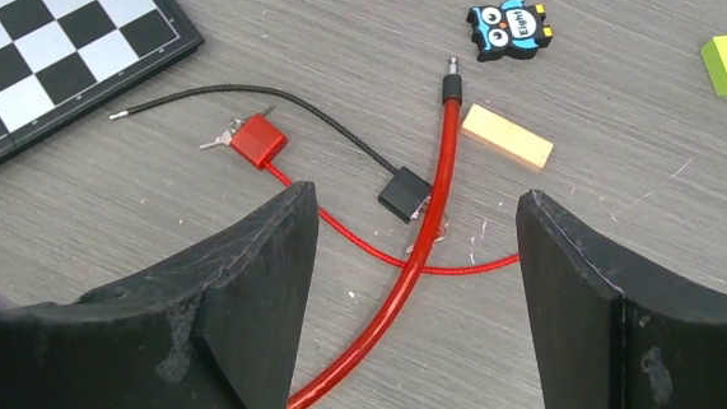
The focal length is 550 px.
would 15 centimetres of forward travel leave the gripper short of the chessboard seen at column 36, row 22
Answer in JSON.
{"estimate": true}
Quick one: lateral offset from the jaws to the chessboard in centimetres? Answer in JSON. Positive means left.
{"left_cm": 32}
